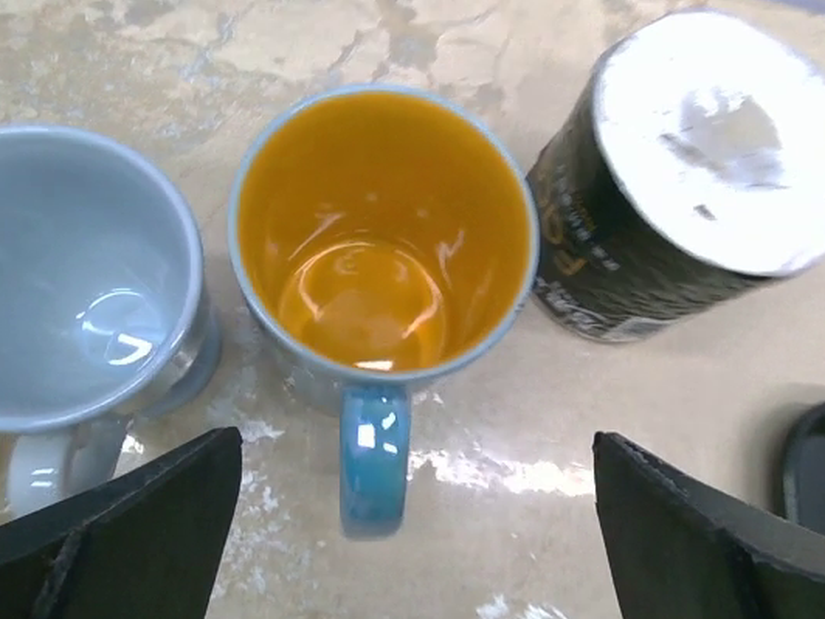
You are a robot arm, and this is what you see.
Suppose the mug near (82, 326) gets carried past the deeper blue handle to its far side. Would it go left or right across the image? Right
If I tell someone standing where the camera is to look left of the deeper blue handle to find the mug, is that correct advice? Yes
Reading the picture downward from its upper edge, which comes last, the deeper blue handle or the mug? The deeper blue handle
